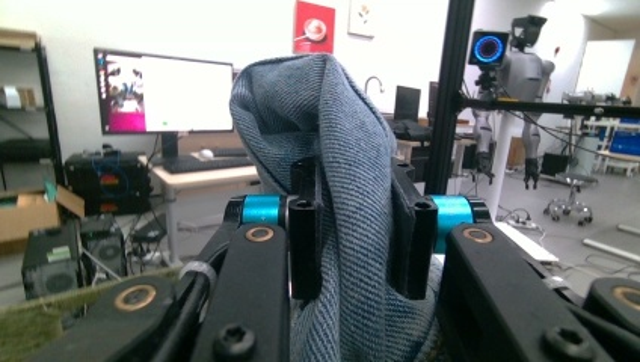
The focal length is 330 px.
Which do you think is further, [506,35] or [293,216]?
[506,35]

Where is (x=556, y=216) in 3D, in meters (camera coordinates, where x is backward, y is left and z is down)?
(-3.031, -2.200, 0.334)

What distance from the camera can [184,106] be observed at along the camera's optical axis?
1611 millimetres

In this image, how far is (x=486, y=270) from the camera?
0.063m

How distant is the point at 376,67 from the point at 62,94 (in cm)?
305.5

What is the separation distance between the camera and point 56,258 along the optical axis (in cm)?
125.5

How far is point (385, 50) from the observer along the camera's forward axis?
3.874 metres

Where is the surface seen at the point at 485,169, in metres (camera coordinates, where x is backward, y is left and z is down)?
(-2.070, -1.046, -0.070)

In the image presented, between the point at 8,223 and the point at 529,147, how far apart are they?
3273 mm

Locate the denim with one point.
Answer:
(340, 196)

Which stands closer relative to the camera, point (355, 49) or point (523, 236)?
point (523, 236)

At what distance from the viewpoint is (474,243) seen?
0.233ft

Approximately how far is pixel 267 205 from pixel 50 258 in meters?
1.577

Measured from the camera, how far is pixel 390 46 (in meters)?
3.887

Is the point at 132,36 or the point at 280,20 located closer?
the point at 132,36

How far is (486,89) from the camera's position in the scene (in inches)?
54.66

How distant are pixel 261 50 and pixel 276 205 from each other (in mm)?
3422

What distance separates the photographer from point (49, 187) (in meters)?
2.082
